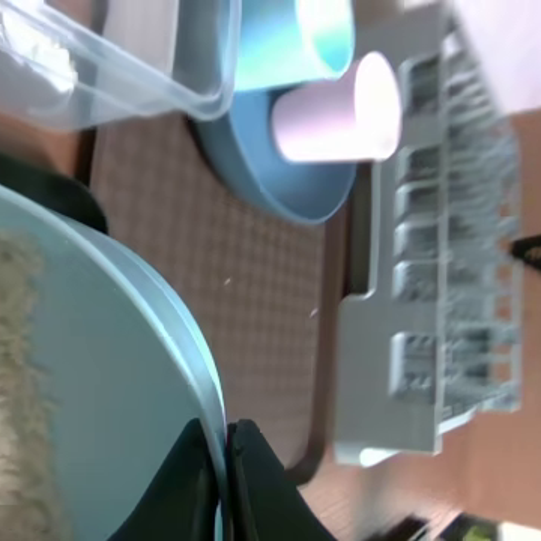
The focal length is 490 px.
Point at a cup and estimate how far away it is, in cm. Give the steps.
Pixel: (337, 117)
Endpoints: (280, 152), (401, 95)
Span in the image = sqrt((401 - 280)^2 + (152 - 95)^2) = 134 px
Physical span: about 10.1 cm
Distance = focal length * physical span / span in the image = 490 * 10.1 / 134 = 36.9 cm
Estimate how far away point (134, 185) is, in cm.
29.3
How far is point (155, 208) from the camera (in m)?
0.306
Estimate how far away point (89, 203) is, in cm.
22.6
